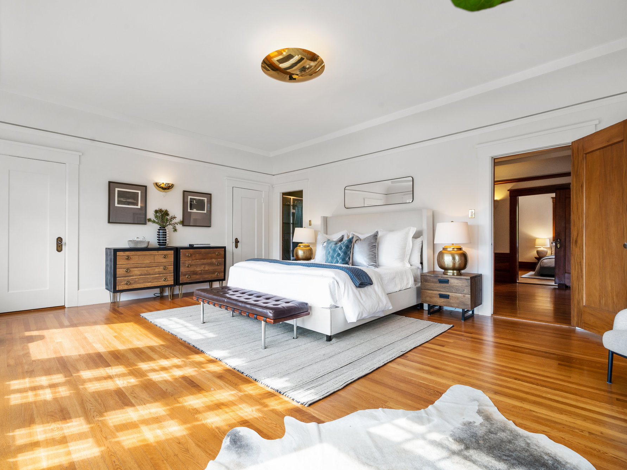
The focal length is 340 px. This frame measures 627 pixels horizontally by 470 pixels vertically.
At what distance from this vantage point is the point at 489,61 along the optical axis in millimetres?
3348

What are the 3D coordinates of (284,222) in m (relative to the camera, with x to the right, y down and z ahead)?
(-0.64, -0.28, 7.31)

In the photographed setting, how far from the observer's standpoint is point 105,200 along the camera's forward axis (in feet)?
16.4

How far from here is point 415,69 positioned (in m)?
3.50

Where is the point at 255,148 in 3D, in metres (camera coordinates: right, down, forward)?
(-1.15, -1.70, 6.58)

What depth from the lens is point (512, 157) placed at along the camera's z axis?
466cm

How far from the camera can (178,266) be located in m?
5.34

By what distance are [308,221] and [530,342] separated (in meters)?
4.27

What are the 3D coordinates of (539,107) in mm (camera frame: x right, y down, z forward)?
(2631, -1488, 3962)

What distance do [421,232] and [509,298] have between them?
2066mm

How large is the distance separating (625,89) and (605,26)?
0.96 metres

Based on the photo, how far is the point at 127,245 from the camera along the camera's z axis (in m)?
5.21

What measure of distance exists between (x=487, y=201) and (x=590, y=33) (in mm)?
1922

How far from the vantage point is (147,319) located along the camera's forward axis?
4062mm

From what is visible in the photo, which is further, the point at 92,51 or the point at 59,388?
the point at 92,51

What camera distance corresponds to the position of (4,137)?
4.19 metres

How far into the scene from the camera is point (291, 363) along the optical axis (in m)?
2.69

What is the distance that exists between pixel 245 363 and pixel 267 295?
960 millimetres

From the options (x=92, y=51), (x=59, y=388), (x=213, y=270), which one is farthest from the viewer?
(x=213, y=270)

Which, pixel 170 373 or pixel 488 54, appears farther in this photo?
pixel 488 54

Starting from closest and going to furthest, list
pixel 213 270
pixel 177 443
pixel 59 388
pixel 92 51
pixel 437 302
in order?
pixel 177 443 → pixel 59 388 → pixel 92 51 → pixel 437 302 → pixel 213 270

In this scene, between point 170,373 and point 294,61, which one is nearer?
point 170,373

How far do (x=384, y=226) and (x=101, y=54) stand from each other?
406 centimetres
